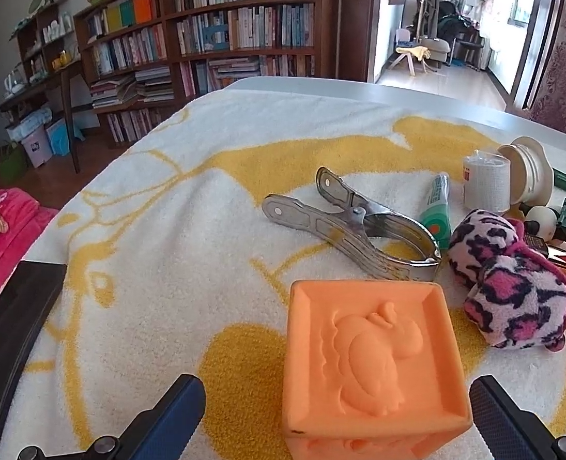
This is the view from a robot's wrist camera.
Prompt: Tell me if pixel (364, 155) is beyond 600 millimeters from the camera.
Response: no

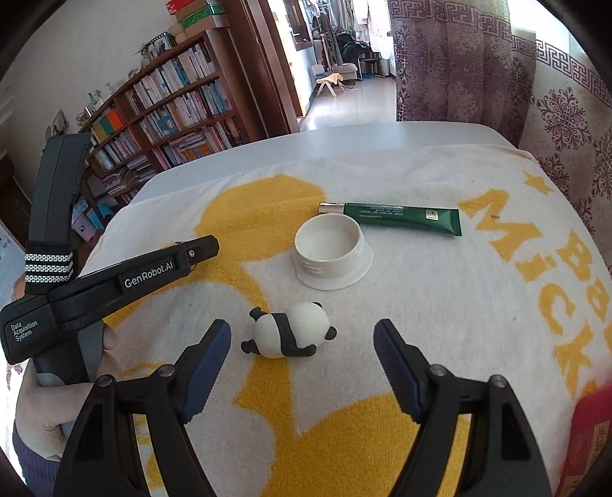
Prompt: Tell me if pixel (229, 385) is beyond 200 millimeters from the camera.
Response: no

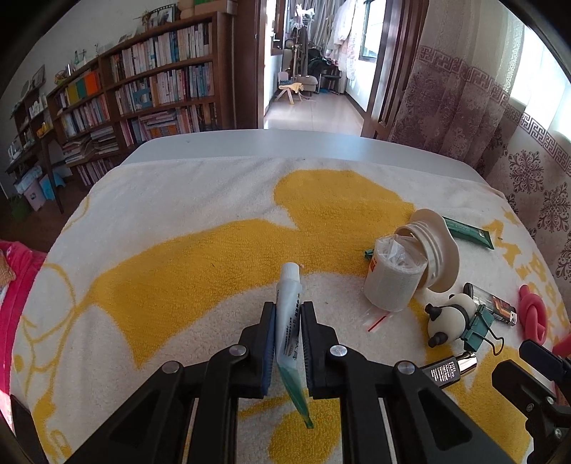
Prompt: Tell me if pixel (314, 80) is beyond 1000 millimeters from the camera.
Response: yes

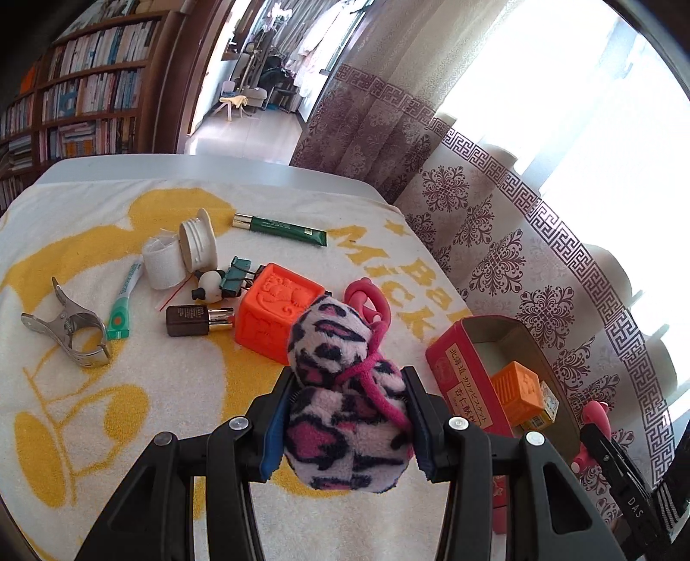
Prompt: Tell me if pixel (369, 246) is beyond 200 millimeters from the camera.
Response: yes

